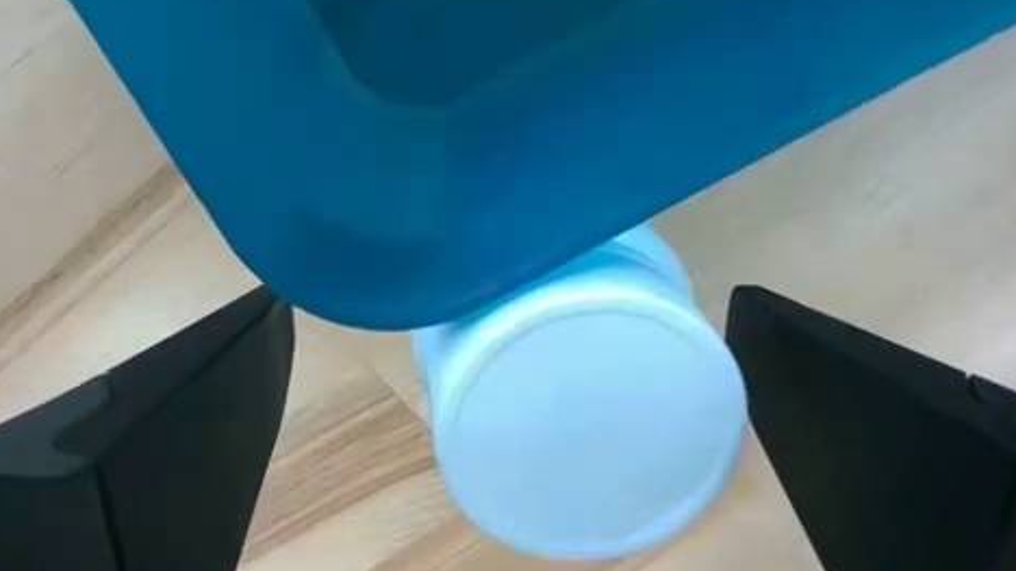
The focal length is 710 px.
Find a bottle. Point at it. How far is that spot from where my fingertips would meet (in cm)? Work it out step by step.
Where the fingertips would meet: at (516, 320), depth: about 11.0 cm
Bottle: at (582, 381), depth: about 7.8 cm
Ahead = object depth - fingertip depth = 7.8 - 11.0 = -3.2 cm
Right of the fingertips: about 0.5 cm
Down from the fingertips: about 0.1 cm
Distance = sqrt(ahead^2 + right^2 + down^2) = sqrt((-3.2)^2 + 0.5^2 + 0.1^2) = 3.2 cm
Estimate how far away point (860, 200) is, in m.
0.148
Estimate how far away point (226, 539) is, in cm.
8.3
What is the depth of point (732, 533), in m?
0.171
